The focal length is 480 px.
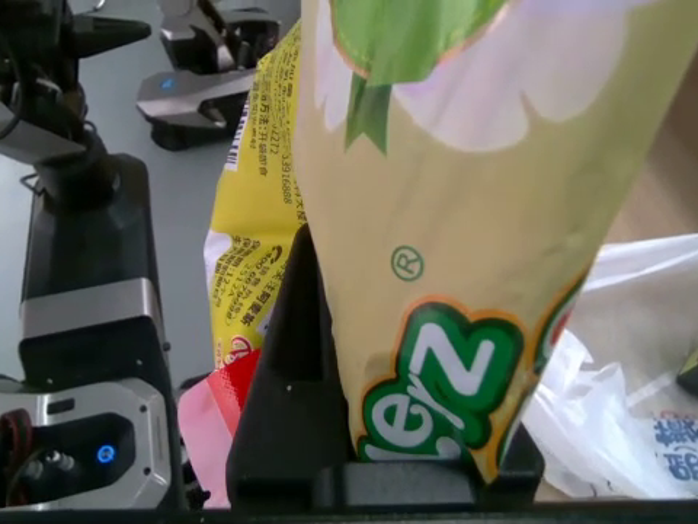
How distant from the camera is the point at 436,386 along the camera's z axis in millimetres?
64

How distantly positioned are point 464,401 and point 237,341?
0.061m

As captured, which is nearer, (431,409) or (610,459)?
(431,409)

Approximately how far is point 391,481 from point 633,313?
538mm

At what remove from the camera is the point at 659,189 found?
23.93 inches

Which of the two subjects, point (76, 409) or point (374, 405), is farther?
point (76, 409)

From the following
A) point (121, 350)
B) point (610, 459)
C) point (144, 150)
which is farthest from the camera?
point (144, 150)

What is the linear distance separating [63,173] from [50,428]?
0.273 meters

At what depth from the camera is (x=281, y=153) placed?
10.3cm

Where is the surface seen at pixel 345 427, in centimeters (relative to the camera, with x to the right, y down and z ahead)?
(-0.1, 2.5, 7.3)

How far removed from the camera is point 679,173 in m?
0.618

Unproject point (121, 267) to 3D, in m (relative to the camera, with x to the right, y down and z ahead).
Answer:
(-0.255, 0.006, 0.512)

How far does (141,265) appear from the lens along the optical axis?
1.701 ft

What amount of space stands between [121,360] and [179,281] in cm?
89.8

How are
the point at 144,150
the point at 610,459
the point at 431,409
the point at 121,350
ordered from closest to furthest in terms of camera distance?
the point at 431,409, the point at 610,459, the point at 121,350, the point at 144,150

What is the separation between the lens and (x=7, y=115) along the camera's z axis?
417mm

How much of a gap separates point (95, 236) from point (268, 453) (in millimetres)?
550

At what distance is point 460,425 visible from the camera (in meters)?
0.066

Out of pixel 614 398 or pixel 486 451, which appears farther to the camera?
pixel 614 398

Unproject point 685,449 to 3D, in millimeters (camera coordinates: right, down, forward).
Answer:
(290, 162, 436)

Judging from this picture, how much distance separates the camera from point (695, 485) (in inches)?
16.05

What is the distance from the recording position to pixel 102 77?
184.7 centimetres

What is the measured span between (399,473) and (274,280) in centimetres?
5.4
